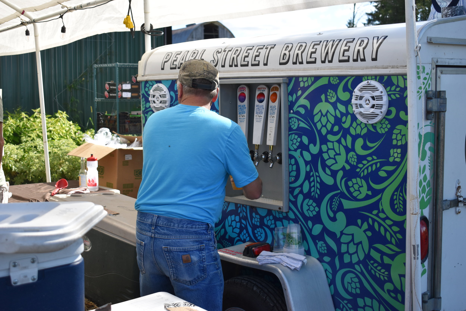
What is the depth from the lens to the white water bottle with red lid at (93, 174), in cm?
432.0
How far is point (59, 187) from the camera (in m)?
4.566
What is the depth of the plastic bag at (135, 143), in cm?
493.0
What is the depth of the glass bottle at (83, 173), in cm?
441.0
